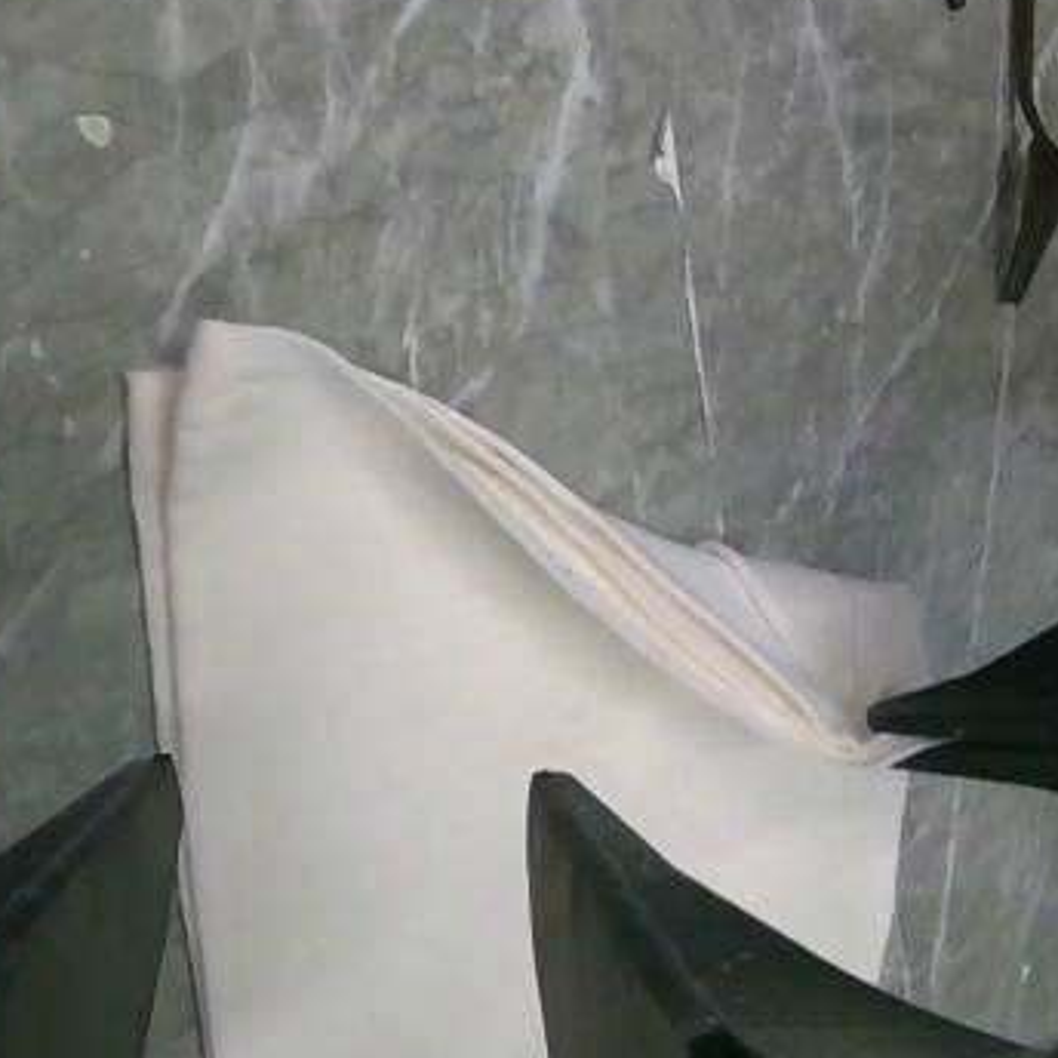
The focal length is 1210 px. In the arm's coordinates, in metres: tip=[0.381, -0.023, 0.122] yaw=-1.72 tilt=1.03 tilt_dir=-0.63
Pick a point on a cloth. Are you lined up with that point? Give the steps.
Cloth: at (395, 625)
Going straight down, the gripper lands at: (24, 726)
Offset right in the image ≈ 0.092 m
Offset up in the image ≈ 0.021 m
Image right, in the arm's axes = (cos(yaw), sin(yaw)) = (cos(-1.72), sin(-1.72)) = (-0.149, -0.989)
Image up, in the arm's axes = (-sin(yaw), cos(yaw)) = (0.989, -0.149)
Move = offset right × image right + offset up × image up = 0.092 × (-0.149, -0.989) + 0.021 × (0.989, -0.149) = (0.007, -0.094) m
Target = tip + move = (0.381, -0.023) + (0.007, -0.094) = (0.388, -0.117) m
Length of the move = √(0.007² + (-0.094)²) = 0.094 m
Lined up (within 0.02 m)? 0.094 ≥ 0.02, so no
